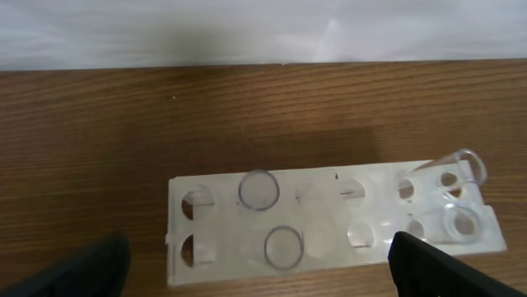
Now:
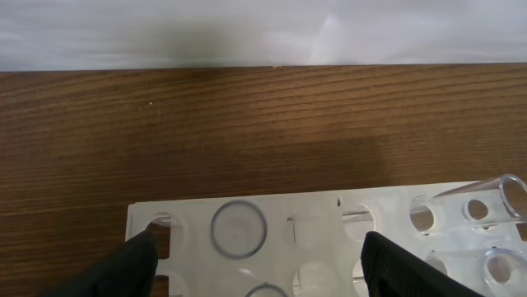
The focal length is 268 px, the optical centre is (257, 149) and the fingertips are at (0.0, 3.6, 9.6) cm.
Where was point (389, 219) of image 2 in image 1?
[377, 189]
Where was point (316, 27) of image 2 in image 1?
[320, 29]
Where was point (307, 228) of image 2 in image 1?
[311, 196]
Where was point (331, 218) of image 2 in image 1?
[330, 189]
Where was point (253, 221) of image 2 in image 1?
[269, 185]
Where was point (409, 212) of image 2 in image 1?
[394, 184]
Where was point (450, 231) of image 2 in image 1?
[425, 197]
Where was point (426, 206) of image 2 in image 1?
[408, 180]
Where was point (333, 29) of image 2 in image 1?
[336, 30]
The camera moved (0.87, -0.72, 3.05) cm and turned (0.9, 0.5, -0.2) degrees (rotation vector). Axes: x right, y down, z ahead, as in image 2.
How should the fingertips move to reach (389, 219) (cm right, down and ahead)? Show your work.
Match in image 1: (377, 189)
Lens distortion: small
Corrected for the turn = (377, 189) rotated by (-0.9, -0.5, 0.2) degrees = (374, 194)
Parallax in y = 194 − 219 = -25 px
Pixels from centre = 194 − 149 = 45 px
Depth = (focal length × move down − pixels from centre × move ahead) / parallax = (268 × (-0.72) − 45 × 3.05) / (-25) = (-192.96 − 137.25) / (-25) = -330.21 / (-25) = 13.2 cm
Right of the camera = (x − centre x) × depth / focal length = (389 − 257) × 13.2 / 268 = 6.5 cm
Down from the camera = (y − centre y) × depth / focal length = (219 − 149) × 13.2 / 268 = 3.4 cm
From the fingertips = (right, down, depth) − fingertips = (6.5, 3.4, 13.2) − (0.0, 3.6, 9.6) = (6.5, -0.2, 3.6) cm
Between the fingers? no
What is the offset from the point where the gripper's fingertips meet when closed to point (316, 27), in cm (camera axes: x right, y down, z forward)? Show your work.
Match in image 1: (320, 29)
Lens distortion: small
Corrected for the turn = (320, 29) rotated by (-0.9, -0.5, 0.2) degrees = (318, 34)
Parallax in y = 34 − 27 = 7 px, too small to triangulate
Depth by eye ≈ 22.6 cm
Right of the camera = (x − centre x) × depth / focal length = (316 − 257) × 22.6 / 268 = 5.0 cm
Down from the camera = (y − centre y) × depth / focal length = (27 − 149) × 22.6 / 268 = -10.3 cm
From the fingertips = (right, down, depth) − fingertips = (5.0, -10.3, 22.6) − (0.0, 3.6, 9.6) = (5.0, -13.9, 13.0) cm
Between the fingers? no
